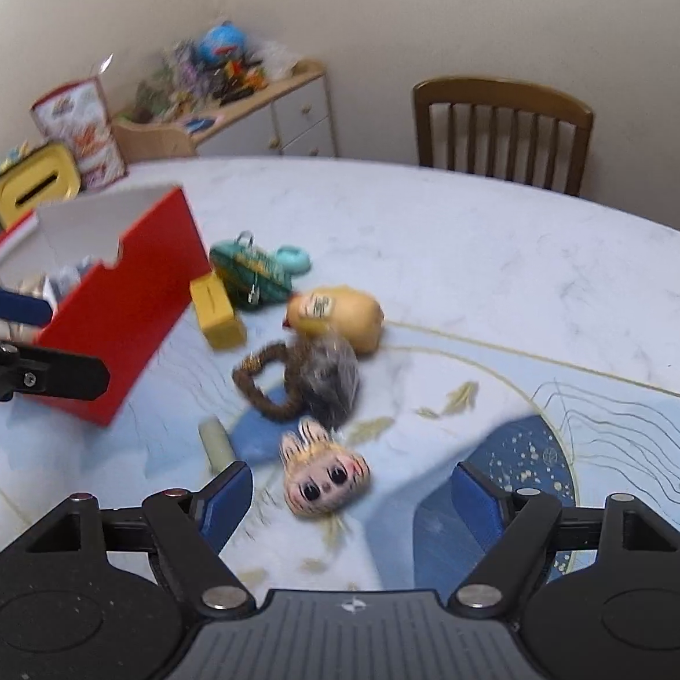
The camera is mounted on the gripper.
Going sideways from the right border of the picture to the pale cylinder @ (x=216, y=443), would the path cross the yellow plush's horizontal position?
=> Yes
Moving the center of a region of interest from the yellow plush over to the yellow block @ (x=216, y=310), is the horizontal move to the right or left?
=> Left
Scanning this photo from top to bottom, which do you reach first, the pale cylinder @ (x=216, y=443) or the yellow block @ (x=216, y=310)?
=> The yellow block
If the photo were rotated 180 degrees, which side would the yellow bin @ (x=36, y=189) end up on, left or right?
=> Right
